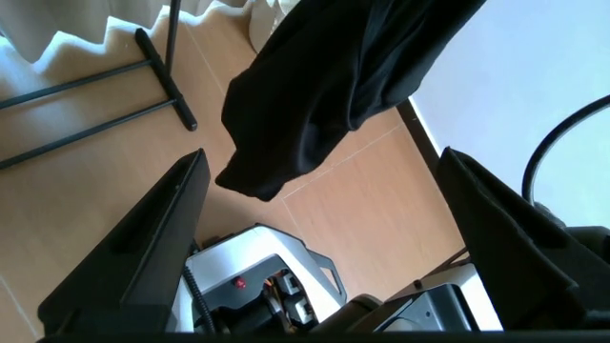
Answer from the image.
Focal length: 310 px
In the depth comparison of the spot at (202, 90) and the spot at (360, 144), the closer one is the spot at (202, 90).
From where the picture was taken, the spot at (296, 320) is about 97.3 cm away.
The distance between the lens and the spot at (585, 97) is 103.2 cm.
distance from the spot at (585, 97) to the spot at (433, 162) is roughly 65.1 cm
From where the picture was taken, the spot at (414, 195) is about 152.7 cm away.
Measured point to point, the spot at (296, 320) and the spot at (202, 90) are 89.1 cm apart.
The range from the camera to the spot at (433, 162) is 158.5 cm.
